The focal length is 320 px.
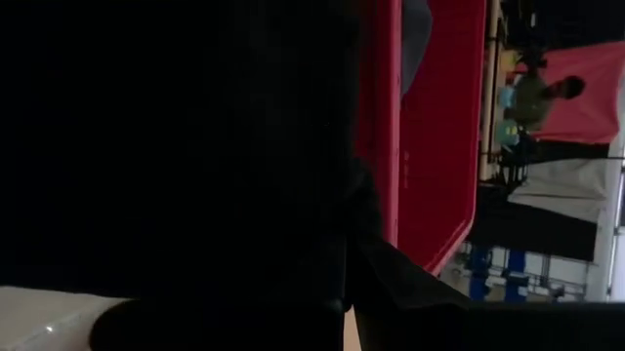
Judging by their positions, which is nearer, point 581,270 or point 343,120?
point 343,120

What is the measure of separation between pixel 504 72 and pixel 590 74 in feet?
4.447

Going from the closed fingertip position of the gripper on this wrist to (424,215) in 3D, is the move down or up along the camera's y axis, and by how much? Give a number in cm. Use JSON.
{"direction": "down", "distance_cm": 5.4}

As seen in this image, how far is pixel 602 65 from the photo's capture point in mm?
3124

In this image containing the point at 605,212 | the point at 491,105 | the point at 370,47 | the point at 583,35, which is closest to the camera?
the point at 370,47

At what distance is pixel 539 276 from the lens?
4.547 m

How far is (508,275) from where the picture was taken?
467.3 cm

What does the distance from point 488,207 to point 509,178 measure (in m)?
1.455

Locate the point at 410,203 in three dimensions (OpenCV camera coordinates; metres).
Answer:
(0.198, 0.053, 0.651)

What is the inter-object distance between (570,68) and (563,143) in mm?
867

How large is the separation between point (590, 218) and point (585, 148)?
879mm

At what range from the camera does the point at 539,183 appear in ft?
12.781

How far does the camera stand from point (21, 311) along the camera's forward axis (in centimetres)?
24.8

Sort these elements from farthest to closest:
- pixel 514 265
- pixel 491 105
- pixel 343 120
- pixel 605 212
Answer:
pixel 514 265, pixel 605 212, pixel 491 105, pixel 343 120

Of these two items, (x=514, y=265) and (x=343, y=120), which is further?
(x=514, y=265)

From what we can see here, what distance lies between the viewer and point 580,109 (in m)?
3.299

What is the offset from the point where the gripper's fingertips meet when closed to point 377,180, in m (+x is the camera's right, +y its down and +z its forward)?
(0.048, -0.015, 0.185)

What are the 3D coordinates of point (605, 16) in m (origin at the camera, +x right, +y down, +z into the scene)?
(2.793, -1.546, 3.018)

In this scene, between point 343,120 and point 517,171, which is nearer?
point 343,120

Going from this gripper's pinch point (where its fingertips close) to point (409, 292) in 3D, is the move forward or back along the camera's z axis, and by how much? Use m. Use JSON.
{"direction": "back", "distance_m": 0.049}

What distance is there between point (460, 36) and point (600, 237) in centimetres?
491.5

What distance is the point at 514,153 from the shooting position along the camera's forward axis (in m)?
2.678

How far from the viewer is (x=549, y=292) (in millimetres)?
4549

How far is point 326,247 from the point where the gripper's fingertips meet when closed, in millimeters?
29

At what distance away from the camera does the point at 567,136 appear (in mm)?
3411

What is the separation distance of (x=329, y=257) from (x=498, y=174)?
9.948 ft

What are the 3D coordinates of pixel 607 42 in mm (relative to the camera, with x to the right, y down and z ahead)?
(2875, -1323, 3081)
